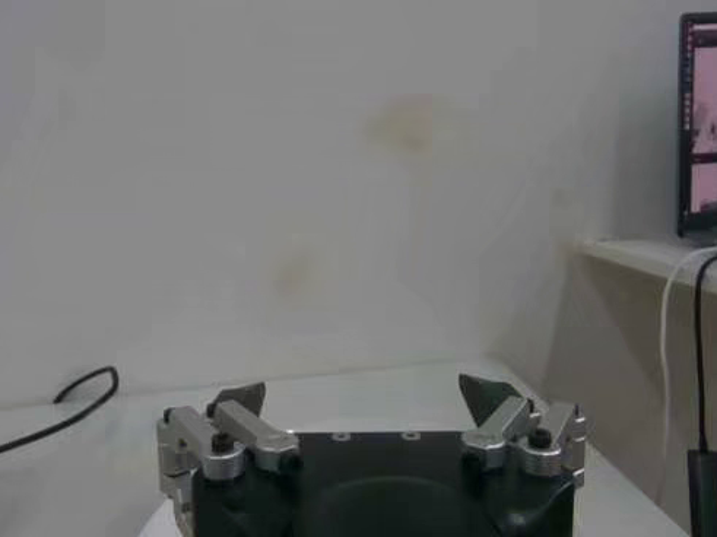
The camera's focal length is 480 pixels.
the spot at (589, 381) depth value (m):
0.724
the spot at (666, 422) range from camera (m):
0.480
proximity winner the spot at (463, 260) vs the spot at (275, 47):
spot at (275, 47)
the spot at (403, 205) camera range (m):
0.630
Euclidean distance the spot at (463, 260) to the spot at (247, 356) (m):
0.318
Euclidean distance the spot at (403, 205) to the spot at (275, 47) (m):
0.246
